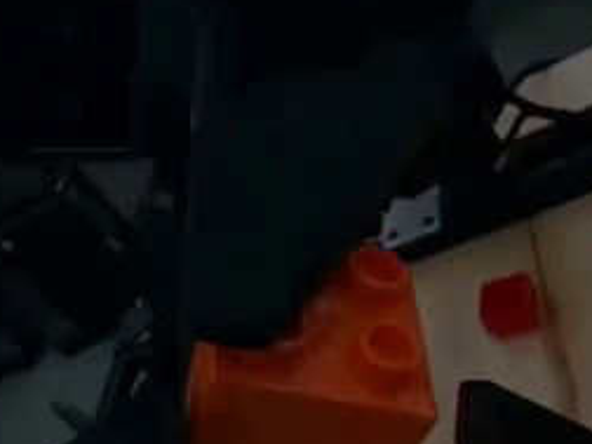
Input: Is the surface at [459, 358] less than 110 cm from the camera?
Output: yep
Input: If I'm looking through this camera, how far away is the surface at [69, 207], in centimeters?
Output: approximately 243.6 cm
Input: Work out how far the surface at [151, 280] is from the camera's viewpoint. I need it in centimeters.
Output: approximately 17.8 cm
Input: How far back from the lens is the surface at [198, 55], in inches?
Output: approximately 5.0 in
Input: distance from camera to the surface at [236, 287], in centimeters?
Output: approximately 9.8 cm
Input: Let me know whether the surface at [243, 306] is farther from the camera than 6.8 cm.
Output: yep
